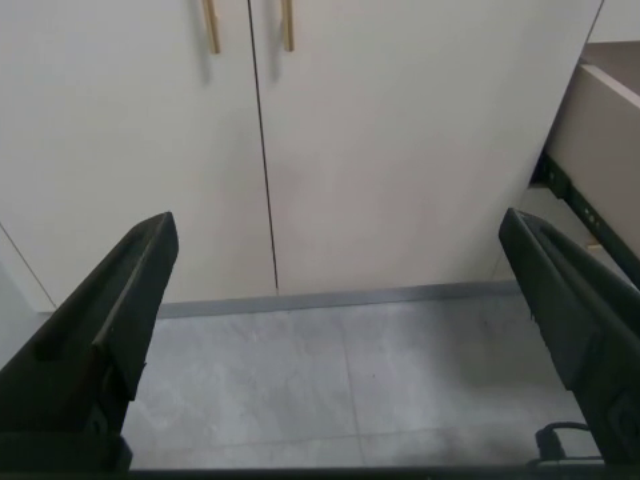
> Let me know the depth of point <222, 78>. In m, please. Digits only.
0.533
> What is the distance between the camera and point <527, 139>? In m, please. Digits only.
0.646
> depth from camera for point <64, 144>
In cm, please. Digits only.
56.7
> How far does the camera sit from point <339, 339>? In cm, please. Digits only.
90.6
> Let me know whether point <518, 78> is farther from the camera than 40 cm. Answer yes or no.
Yes.
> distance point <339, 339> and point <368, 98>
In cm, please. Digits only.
51.5
